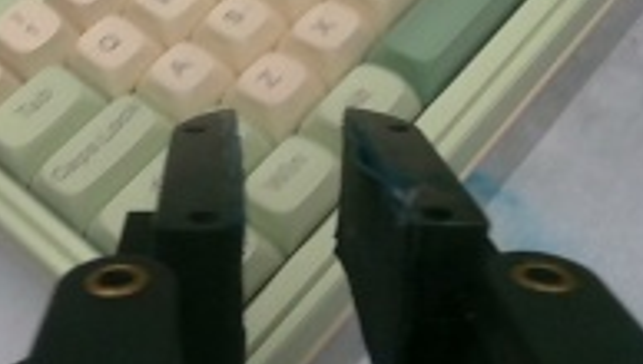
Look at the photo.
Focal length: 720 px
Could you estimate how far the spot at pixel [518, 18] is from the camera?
Around 17.5 cm.
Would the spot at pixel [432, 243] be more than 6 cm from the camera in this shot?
Yes.
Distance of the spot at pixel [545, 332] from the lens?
Around 7.1 cm.
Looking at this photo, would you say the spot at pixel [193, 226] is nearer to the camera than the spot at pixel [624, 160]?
Yes.
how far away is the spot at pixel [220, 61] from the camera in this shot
Around 16.6 cm.
